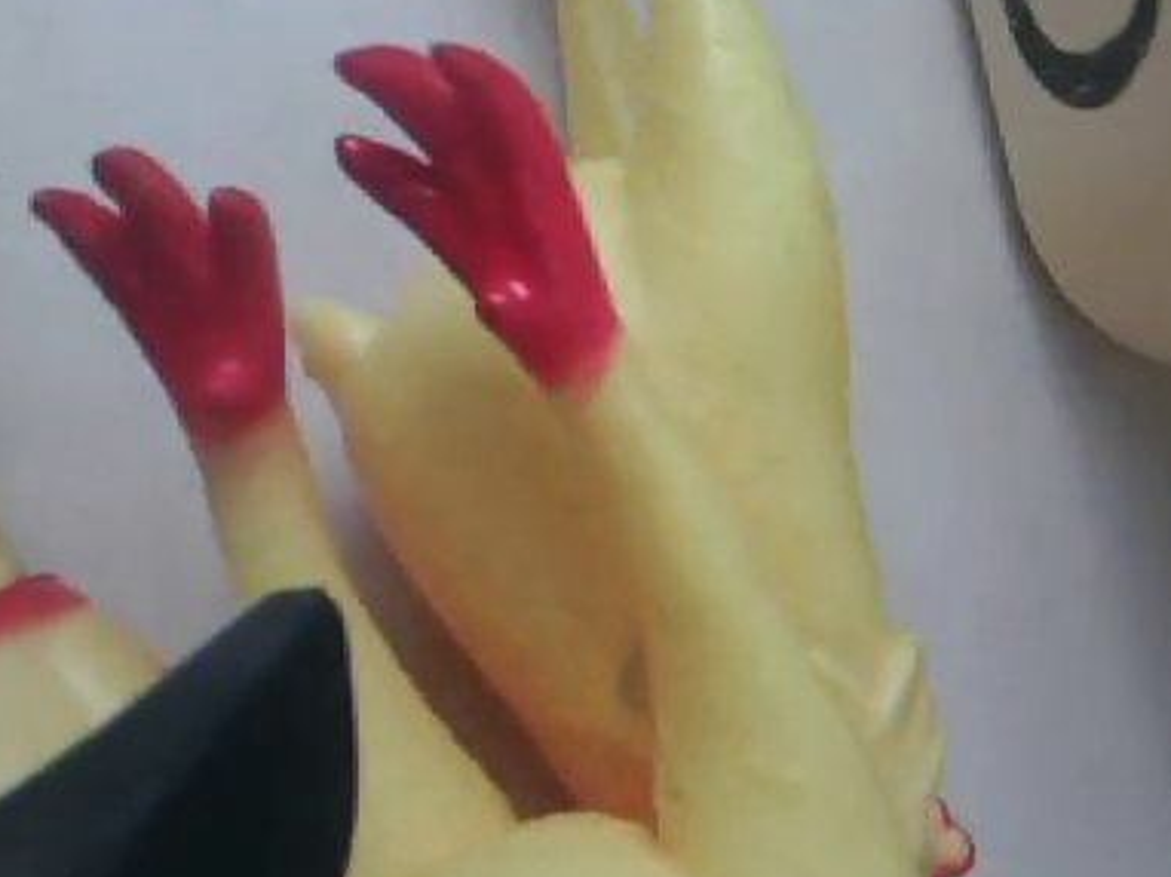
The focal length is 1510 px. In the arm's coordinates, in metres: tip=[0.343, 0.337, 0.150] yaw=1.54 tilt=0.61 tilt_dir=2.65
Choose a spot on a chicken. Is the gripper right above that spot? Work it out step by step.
Chicken: pixel (697, 170)
Where the gripper would land: (549, 637)
Gap right in the picture ≈ 0.017 m
Gap up in the picture ≈ 0.066 m
Picture right, in the arm's axes = (cos(yaw), sin(yaw)) = (cos(1.54), sin(1.54)) = (0.031, 1.000)
Picture up, in the arm's axes = (-sin(yaw), cos(yaw)) = (-1.000, 0.031)
Move = gap right * picture right + gap up * picture up = 0.017 * (0.031, 1.000) + 0.066 * (-1.000, 0.031) = (-0.065, 0.019) m
New position = tip + move = (0.343, 0.337) + (-0.065, 0.019) = (0.278, 0.356) m
Length of the move = sqrt((-0.065)^2 + 0.019^2) = 0.068 m
Lined up (within 0.02 m)? 0.068 >= 0.02, so no
